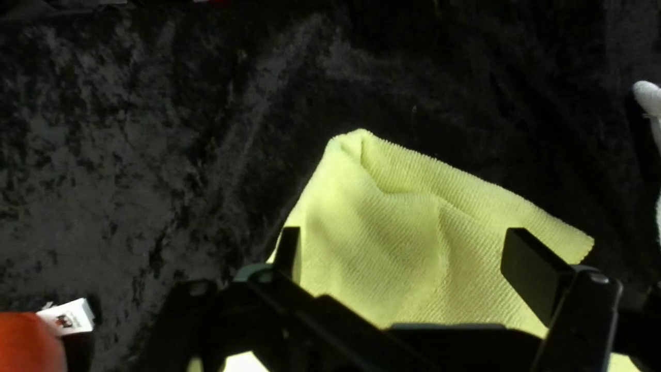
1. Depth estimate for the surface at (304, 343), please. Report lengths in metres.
0.091
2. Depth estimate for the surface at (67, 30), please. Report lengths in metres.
0.227
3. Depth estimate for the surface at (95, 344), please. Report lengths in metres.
0.232
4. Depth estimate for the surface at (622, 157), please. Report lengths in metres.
0.196
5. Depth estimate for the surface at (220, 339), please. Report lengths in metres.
0.109
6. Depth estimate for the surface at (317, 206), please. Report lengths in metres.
0.197
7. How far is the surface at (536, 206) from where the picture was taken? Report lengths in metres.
0.194
